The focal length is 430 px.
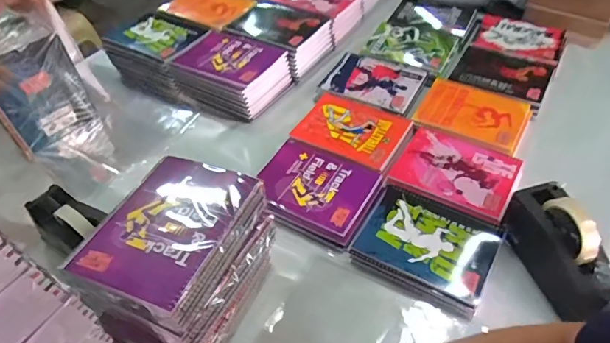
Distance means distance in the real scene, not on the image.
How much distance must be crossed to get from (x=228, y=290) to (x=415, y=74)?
58.4 cm

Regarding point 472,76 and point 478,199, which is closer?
point 478,199

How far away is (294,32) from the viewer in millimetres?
912

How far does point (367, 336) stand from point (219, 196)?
268 millimetres

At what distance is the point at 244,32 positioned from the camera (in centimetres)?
92.5

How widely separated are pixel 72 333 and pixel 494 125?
70.5 centimetres

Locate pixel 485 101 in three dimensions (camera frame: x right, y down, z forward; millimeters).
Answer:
(340, -132, 802)

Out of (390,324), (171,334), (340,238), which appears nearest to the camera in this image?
(171,334)

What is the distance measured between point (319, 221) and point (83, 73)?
753 mm

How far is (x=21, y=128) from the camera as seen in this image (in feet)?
2.693

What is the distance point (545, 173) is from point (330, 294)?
0.626 meters

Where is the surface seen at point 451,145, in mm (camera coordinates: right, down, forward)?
(255, -45, 741)

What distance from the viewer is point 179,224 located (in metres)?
0.507

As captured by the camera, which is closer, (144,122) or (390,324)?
(390,324)

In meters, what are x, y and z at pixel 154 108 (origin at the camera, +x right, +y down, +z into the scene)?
(-0.312, -0.130, 0.931)

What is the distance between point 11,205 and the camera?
900 millimetres

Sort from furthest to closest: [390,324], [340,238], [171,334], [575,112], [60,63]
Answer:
[575,112], [60,63], [340,238], [390,324], [171,334]

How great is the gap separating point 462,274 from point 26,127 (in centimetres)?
79.4

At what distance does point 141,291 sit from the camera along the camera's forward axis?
0.452 metres

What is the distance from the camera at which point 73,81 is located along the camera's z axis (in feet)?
2.749

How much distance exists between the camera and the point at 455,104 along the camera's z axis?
80.7cm

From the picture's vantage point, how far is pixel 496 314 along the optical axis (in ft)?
1.798
